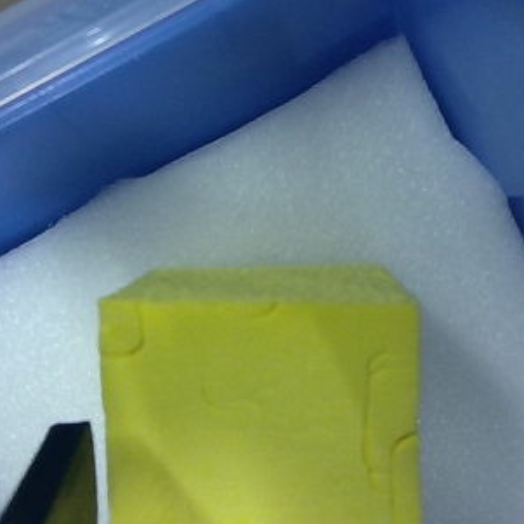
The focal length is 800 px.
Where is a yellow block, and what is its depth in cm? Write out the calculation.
Location: (261, 384)
Edges: (106, 421), (414, 414)
Span in the image = sqrt((414 - 106)^2 + (421 - 414)^2) = 308 px
True span: about 5.7 cm
Depth = focal length * true span / span in the image = 800 * 5.7 / 308 = 14.8 cm
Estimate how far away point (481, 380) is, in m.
0.206
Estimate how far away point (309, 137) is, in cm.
21.2
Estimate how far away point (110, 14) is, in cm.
18.1
